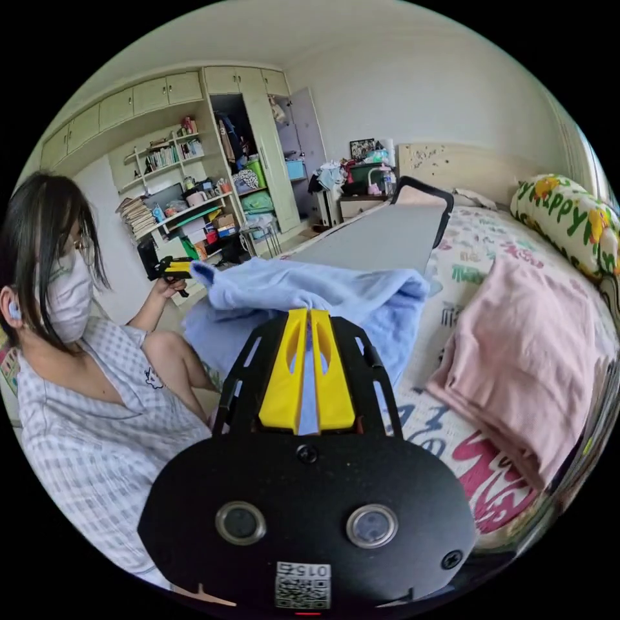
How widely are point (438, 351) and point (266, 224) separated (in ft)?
4.806

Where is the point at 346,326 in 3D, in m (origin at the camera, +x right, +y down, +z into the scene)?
(0.021, 0.008, 0.101)

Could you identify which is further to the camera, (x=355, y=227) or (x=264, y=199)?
(x=264, y=199)

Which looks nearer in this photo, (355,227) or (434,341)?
(434,341)

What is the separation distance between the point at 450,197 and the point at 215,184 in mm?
2433

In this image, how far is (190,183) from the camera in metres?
1.519

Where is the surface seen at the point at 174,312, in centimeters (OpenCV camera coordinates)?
(-142.8, 0.6, 159.8)

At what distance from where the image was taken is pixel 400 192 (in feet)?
3.780

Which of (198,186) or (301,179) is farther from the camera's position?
(301,179)

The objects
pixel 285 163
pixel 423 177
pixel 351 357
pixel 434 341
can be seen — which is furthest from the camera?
pixel 285 163

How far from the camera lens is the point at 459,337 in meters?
0.204

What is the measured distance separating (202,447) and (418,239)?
2.401ft

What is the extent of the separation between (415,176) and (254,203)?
1871mm

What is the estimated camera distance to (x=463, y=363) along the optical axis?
0.587ft

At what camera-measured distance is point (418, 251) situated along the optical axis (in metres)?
0.470

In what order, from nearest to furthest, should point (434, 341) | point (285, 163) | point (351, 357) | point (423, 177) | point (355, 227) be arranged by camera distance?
point (351, 357) → point (434, 341) → point (355, 227) → point (423, 177) → point (285, 163)

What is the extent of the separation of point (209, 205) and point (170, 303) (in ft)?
4.068

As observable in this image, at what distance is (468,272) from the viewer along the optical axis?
1.160ft

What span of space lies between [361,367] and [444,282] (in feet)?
1.353

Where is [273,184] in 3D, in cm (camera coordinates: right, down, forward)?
(-44.8, -160.9, 191.8)

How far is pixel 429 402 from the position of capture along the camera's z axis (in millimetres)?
185

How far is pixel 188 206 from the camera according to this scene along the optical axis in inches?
59.51

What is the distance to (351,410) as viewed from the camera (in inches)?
2.38
